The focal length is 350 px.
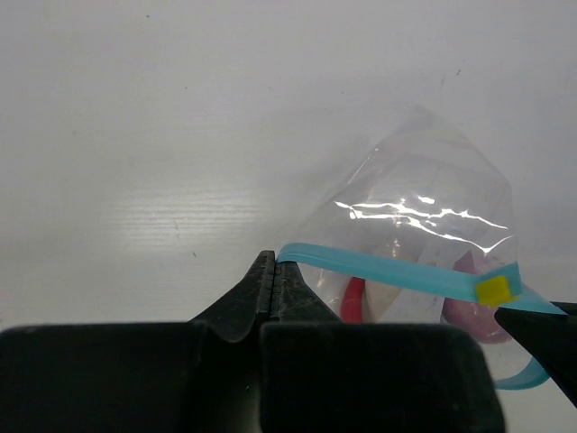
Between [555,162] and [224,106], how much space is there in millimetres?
319

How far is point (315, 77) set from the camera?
0.325 m

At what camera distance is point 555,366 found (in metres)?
0.187

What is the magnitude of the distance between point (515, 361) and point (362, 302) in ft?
0.519

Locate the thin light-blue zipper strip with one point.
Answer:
(397,271)

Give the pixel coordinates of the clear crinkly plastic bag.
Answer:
[424, 180]

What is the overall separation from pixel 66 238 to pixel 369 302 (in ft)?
0.907

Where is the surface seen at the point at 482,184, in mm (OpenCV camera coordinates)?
(180, -35, 328)

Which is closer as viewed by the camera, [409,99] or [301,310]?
[301,310]

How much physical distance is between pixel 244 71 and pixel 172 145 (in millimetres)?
94

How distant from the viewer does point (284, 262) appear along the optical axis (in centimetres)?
12.8

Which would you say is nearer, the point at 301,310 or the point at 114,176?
the point at 301,310

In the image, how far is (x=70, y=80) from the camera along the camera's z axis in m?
0.315

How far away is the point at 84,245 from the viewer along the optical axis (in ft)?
1.033

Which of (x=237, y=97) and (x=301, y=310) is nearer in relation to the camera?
(x=301, y=310)

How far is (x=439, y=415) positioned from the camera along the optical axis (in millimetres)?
29

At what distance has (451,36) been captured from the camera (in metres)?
0.331

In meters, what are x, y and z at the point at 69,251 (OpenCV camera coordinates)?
(-0.199, 0.027, 0.314)

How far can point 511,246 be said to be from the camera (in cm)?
33.0
